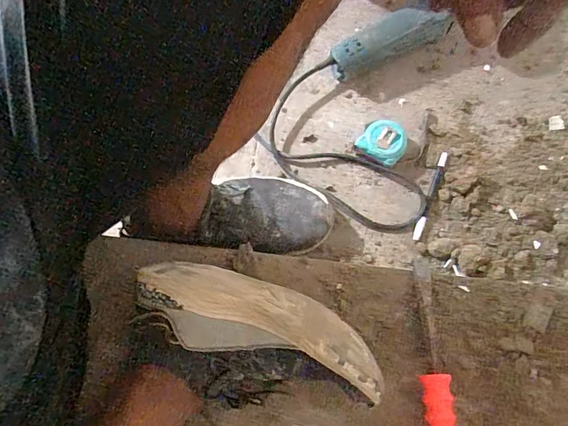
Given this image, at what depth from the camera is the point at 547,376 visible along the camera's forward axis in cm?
48.8

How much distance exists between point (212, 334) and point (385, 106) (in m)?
0.444

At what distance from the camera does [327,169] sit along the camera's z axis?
2.146ft

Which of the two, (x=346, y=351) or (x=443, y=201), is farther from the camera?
(x=443, y=201)

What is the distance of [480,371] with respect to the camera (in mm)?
493

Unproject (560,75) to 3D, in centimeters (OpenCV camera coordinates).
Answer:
(45.2, -22.5, 67.5)

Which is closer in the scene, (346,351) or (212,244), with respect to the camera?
(346,351)

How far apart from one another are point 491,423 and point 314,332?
25.1cm

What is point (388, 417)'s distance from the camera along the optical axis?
48.1 centimetres

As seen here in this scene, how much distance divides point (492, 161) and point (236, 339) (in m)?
0.469

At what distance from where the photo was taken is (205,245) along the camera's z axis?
1.772 feet

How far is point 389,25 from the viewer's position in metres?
0.652

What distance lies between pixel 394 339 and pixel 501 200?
0.922ft

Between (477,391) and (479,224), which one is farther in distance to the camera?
(479,224)

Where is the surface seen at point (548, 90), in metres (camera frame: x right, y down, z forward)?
(0.427, -0.198, 0.668)

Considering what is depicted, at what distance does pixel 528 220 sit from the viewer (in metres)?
0.605

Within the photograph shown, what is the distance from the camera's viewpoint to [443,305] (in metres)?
0.507

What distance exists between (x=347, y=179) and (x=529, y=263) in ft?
0.948

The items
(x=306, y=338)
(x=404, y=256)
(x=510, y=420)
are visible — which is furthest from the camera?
(x=404, y=256)

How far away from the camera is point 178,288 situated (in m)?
0.447

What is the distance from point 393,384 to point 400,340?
1.99 inches

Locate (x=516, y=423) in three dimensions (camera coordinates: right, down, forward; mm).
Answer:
(267, 242, 480)

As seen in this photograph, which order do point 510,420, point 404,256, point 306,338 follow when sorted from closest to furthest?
1. point 306,338
2. point 510,420
3. point 404,256
